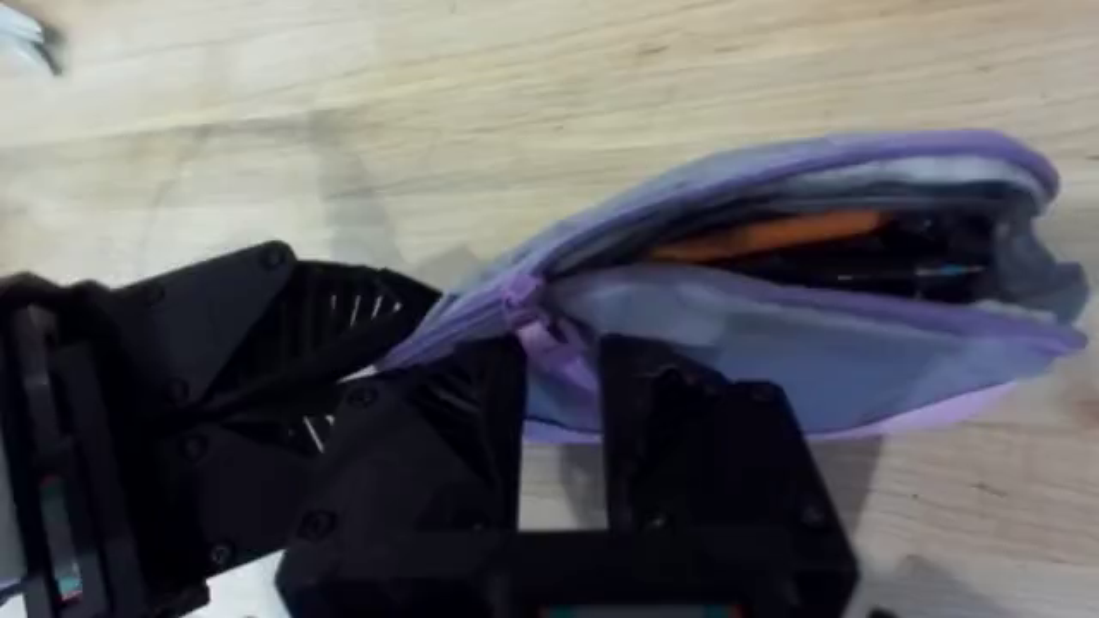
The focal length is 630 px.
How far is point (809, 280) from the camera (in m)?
0.203
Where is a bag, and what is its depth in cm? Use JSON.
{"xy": [807, 327], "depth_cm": 18.7}
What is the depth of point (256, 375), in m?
0.184
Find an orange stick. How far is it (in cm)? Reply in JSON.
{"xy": [775, 232], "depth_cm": 19.7}
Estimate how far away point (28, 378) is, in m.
0.162
